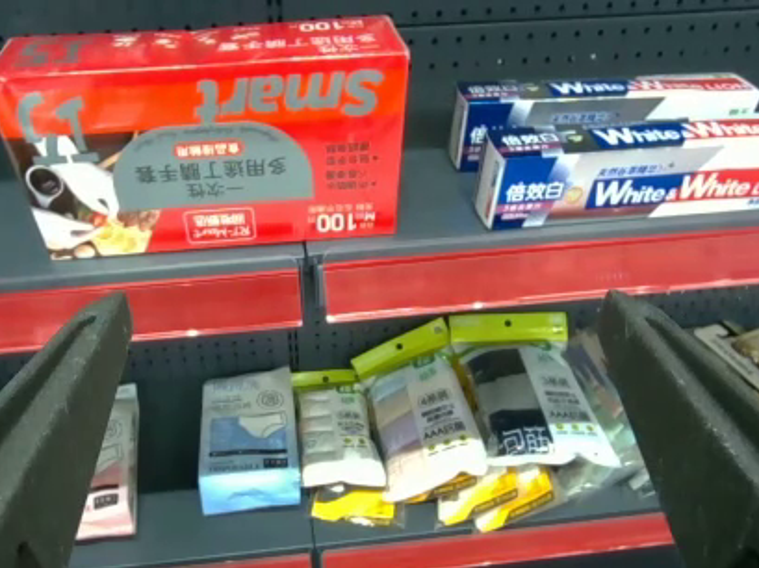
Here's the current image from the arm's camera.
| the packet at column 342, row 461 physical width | 9.1 cm. |
